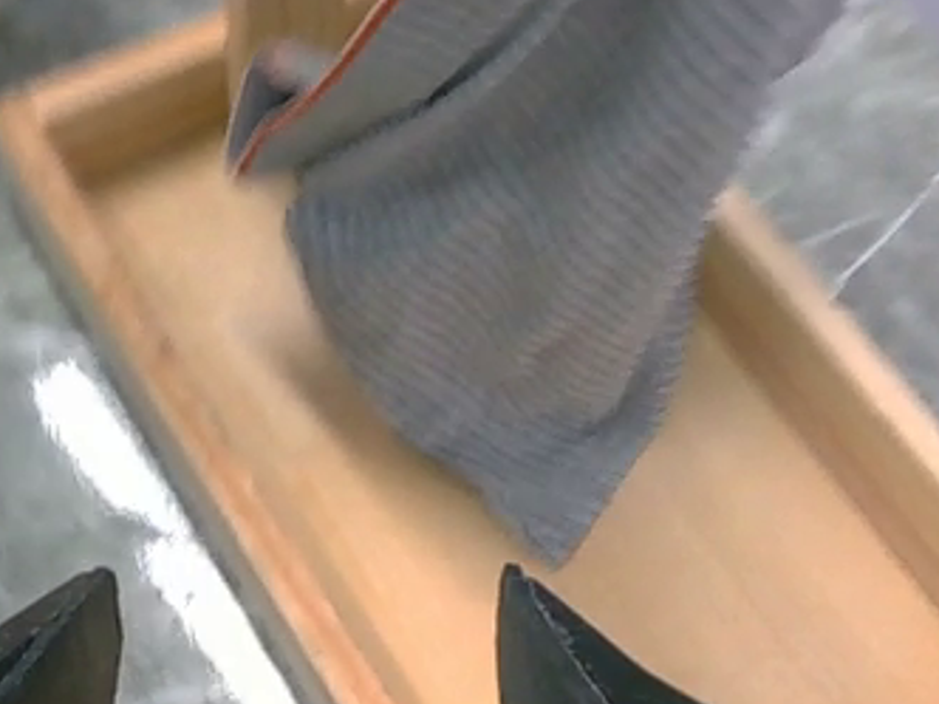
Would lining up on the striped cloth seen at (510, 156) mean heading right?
yes
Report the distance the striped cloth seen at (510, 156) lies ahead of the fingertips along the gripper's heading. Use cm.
About 18.5 centimeters, forward only.
